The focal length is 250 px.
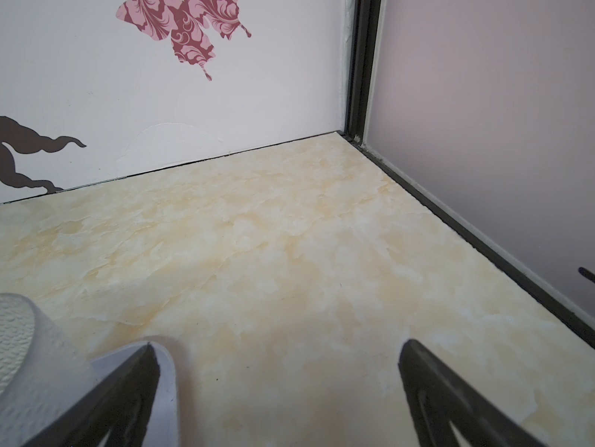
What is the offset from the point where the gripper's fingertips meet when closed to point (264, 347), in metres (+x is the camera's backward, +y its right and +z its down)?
(-0.098, -0.017, 0.042)

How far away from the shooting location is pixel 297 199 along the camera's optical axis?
0.328m

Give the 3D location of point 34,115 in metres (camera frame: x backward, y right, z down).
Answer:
(-0.345, -0.403, -0.154)

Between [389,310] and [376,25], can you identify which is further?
[376,25]

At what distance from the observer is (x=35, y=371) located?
93 mm

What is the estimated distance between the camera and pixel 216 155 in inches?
18.38

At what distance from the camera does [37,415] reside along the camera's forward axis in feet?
0.304

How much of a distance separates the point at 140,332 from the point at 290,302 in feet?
0.420

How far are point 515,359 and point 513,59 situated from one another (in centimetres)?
25.8

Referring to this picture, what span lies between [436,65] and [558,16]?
4.84 inches

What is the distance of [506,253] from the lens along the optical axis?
30.9 centimetres

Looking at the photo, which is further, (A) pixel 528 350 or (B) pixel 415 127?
(B) pixel 415 127

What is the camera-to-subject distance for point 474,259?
249mm

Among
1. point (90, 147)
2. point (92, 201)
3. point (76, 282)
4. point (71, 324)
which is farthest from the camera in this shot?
point (90, 147)

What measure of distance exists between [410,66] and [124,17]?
41.8 cm

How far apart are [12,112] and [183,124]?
0.792 feet

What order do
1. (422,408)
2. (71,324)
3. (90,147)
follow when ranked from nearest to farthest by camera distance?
(422,408) < (71,324) < (90,147)

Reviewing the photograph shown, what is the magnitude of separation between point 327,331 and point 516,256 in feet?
0.806

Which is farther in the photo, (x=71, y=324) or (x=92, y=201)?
(x=92, y=201)

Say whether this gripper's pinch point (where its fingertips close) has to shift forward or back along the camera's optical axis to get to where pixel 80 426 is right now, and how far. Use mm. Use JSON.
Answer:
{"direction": "back", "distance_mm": 37}

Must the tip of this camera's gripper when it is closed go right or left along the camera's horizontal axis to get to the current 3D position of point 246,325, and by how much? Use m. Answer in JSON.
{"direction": "left", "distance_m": 0.034}

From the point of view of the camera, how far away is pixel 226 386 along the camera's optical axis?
0.176 metres

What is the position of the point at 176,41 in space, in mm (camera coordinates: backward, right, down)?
(-363, -188, -263)

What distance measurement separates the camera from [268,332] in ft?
0.664

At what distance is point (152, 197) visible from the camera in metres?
0.343

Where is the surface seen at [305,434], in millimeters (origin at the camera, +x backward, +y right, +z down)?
(-158, 4, 119)

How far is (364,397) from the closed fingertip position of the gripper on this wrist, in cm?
10.9
